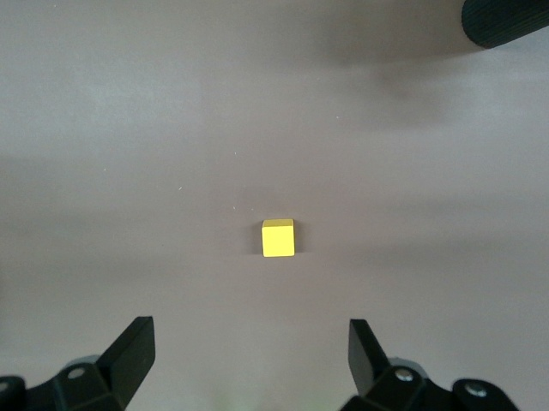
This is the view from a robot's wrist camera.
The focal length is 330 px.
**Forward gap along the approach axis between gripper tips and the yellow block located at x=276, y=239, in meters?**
0.355m

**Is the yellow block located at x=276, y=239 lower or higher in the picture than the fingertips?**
higher

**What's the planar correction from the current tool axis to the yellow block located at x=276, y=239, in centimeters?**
1.4cm right, 3.2cm down

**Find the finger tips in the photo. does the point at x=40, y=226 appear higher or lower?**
higher

